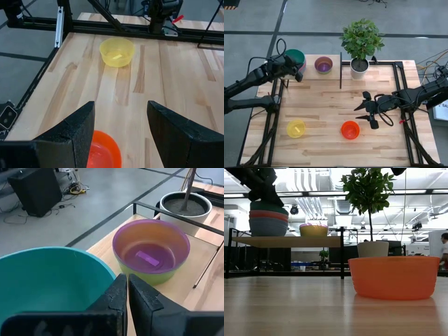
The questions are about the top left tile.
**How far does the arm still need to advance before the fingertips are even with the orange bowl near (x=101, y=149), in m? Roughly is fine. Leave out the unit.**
0.16

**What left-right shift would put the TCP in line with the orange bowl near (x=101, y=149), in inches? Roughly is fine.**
1 to the left

